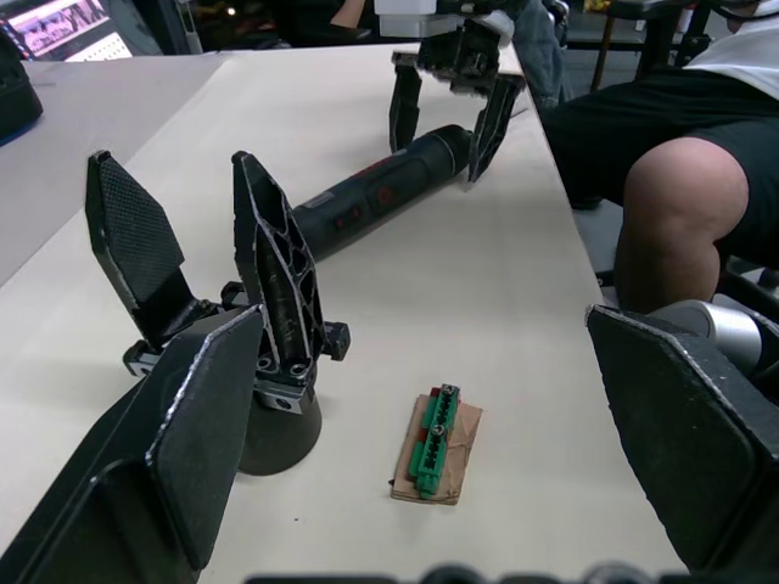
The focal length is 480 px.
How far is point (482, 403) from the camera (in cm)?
23.3
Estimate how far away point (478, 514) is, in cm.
19.2
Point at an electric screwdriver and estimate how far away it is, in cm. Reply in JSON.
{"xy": [353, 206], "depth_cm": 32.0}
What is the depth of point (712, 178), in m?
0.608
